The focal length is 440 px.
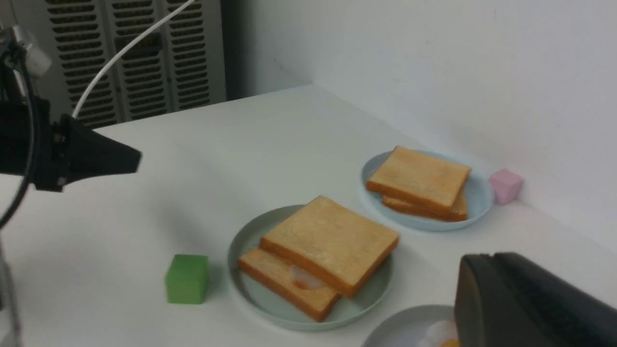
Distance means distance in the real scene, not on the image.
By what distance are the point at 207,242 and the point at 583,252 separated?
0.461 metres

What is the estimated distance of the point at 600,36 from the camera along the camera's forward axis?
482mm

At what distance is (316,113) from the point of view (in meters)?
0.855

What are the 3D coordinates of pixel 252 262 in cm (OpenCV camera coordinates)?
(-7.1, 8.9, 47.5)

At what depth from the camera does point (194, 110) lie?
845 mm

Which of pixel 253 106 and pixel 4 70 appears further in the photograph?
pixel 253 106

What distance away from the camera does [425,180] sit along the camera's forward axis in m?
0.595

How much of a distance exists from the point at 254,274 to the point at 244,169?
0.772ft

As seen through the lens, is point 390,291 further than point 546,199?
No

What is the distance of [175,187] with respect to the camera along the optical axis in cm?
62.4

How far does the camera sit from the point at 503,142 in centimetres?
62.6

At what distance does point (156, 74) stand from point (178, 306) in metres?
0.828

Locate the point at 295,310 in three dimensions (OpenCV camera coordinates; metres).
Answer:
(-0.022, 0.131, 0.445)

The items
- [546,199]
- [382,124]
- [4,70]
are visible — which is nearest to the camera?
[4,70]

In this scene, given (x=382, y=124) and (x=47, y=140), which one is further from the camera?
(x=382, y=124)

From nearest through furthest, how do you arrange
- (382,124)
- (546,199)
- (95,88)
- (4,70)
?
(4,70) < (546,199) < (382,124) < (95,88)

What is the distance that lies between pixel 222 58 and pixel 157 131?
1.691 ft

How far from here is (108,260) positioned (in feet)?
1.635

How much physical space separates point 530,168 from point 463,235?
144 millimetres

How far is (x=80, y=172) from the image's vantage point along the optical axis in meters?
0.414

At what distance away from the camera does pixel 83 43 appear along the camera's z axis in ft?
3.206

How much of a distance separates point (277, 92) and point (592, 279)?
2.175 feet

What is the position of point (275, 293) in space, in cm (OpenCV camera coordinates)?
(-4.4, 11.9, 46.2)
